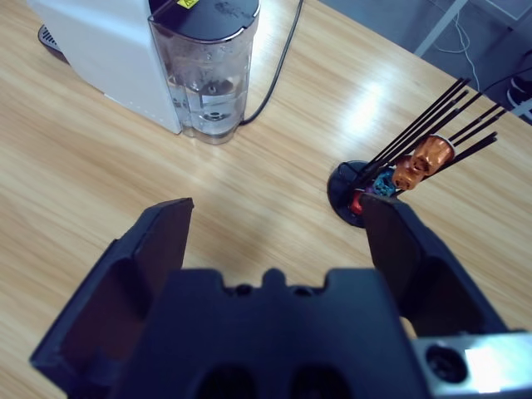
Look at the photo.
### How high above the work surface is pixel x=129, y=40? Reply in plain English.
Its height is 5.6 in.

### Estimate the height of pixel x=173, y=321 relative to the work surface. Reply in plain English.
It's 10.9 in up.

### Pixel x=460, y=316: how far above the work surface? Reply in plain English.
Its height is 10.8 in.

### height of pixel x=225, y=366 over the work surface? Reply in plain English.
It's 11.2 in up.

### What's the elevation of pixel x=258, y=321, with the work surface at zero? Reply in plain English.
It's 11.1 in up.

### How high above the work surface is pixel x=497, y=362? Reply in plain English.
It's 11.5 in up.

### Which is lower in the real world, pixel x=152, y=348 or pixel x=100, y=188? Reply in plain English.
It's pixel x=100, y=188.

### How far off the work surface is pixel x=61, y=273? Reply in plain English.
It's 0.0 in up.

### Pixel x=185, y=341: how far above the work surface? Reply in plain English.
It's 11.1 in up.

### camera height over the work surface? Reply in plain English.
The camera is at 13.1 in.

